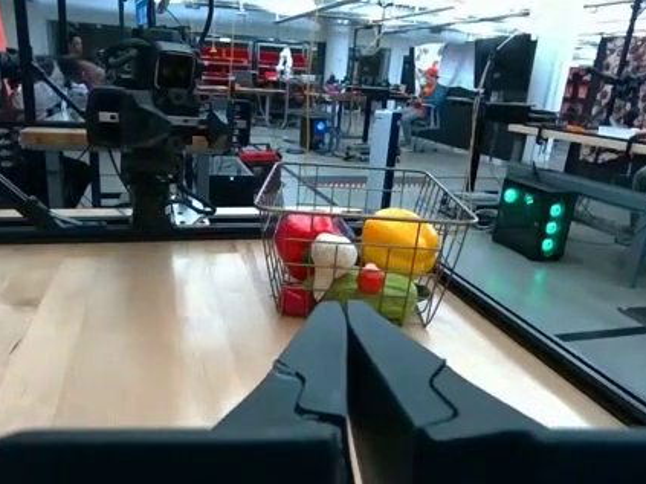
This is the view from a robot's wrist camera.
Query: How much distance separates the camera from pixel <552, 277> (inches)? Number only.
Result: 133.7
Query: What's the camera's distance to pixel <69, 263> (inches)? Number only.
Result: 25.2
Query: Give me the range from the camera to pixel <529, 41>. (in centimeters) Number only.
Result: 419.5
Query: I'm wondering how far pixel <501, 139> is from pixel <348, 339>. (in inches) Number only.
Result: 183.8
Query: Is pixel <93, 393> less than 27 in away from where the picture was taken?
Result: yep
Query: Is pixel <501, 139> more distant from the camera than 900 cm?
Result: nope
